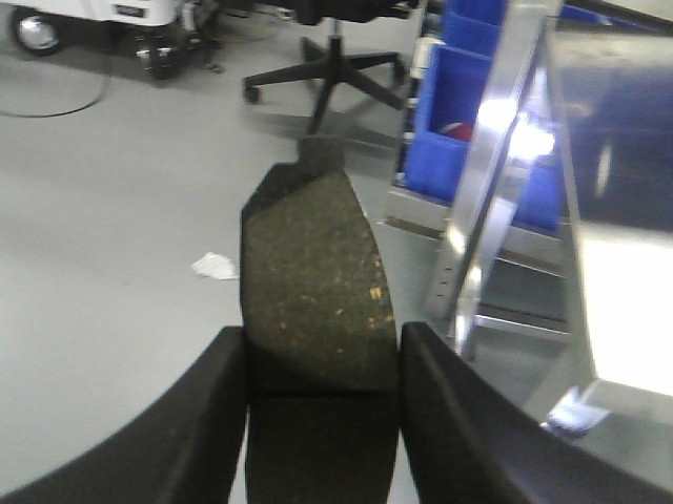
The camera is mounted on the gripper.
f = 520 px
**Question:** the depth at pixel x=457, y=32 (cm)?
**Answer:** ~129.6 cm

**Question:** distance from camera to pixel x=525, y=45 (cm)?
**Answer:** ~74.0 cm

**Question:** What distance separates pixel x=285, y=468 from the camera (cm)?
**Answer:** ~11.0 cm

